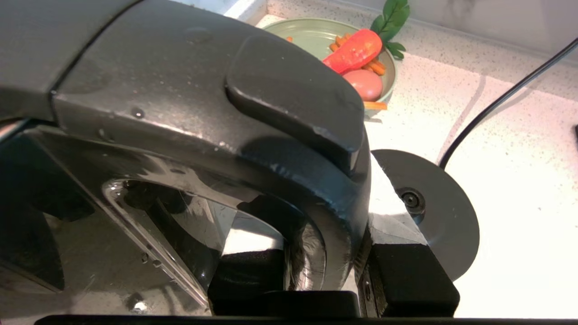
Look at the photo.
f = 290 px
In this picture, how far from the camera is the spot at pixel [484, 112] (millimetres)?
338
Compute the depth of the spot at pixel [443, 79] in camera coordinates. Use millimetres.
408
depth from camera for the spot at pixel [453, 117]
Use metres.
0.368
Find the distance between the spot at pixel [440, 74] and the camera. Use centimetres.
41.4
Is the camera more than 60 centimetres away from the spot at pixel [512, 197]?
No.
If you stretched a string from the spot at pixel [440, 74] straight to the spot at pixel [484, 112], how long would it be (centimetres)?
10.3
